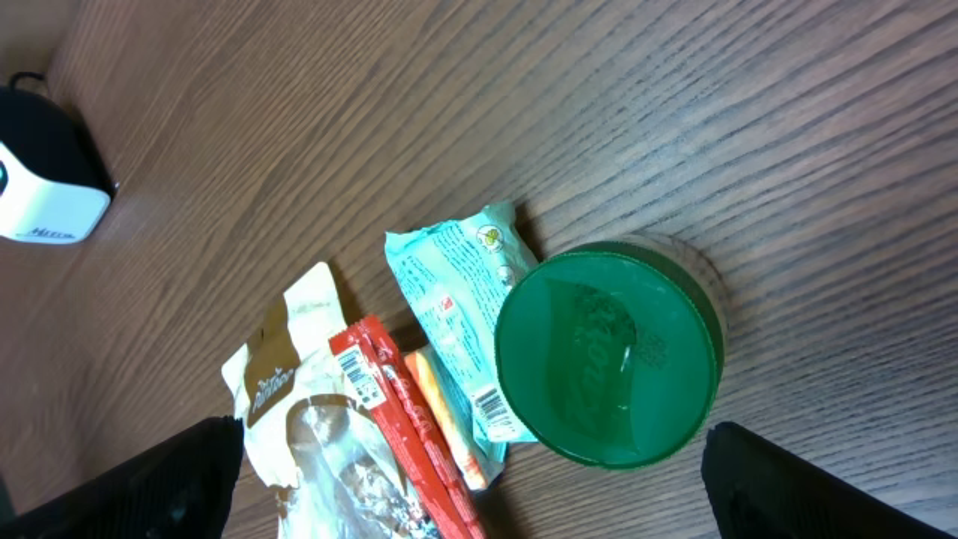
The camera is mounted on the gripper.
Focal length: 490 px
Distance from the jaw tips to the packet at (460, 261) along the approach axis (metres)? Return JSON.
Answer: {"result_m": 0.133}
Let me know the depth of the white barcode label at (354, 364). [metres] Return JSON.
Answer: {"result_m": 0.249}
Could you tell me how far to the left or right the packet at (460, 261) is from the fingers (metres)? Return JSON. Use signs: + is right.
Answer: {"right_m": -0.007}
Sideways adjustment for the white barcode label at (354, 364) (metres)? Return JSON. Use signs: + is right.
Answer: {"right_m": -0.062}
